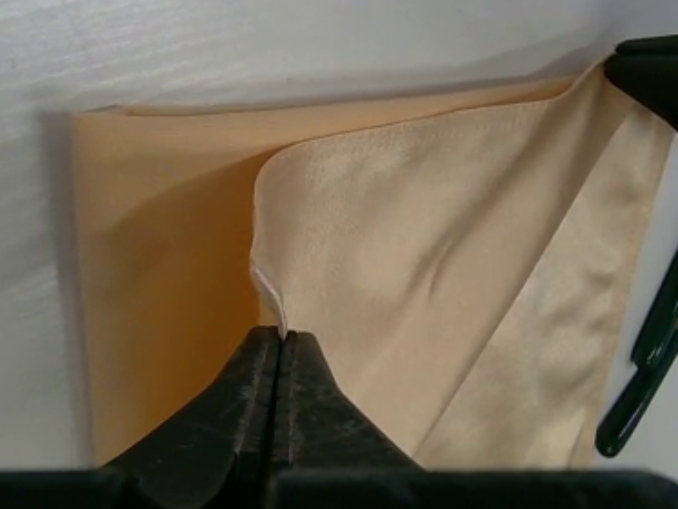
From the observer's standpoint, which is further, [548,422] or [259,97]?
[548,422]

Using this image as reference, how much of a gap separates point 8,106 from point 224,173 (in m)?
0.055

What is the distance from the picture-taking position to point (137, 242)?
6.83 inches

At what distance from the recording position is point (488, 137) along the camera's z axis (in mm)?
244

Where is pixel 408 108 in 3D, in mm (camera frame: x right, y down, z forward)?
(21, -45, 220)

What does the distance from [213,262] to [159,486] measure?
0.398ft

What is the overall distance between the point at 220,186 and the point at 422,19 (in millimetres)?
84

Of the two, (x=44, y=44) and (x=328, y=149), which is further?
(x=328, y=149)

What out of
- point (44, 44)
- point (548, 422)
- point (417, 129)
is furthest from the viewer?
point (548, 422)

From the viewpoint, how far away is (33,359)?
168 mm

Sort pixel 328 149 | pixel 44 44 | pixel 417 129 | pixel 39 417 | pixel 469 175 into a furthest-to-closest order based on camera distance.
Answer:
pixel 469 175 > pixel 417 129 > pixel 328 149 > pixel 39 417 > pixel 44 44

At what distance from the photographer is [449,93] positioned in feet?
0.765

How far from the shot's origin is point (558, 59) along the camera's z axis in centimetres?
26.5

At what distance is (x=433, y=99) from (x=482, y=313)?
3.51 inches

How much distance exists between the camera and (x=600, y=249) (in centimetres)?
31.3

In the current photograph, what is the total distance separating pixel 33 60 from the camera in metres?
0.149

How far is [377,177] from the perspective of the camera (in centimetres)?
21.8

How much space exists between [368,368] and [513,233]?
0.256 feet

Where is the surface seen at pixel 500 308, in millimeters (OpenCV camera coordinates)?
(63, 21, 280)

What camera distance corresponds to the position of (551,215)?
0.925 feet

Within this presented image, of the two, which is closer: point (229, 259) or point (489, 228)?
point (229, 259)

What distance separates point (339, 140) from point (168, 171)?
0.053 m

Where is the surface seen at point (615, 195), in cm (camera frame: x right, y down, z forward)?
(11.7, -2.5, 30.6)
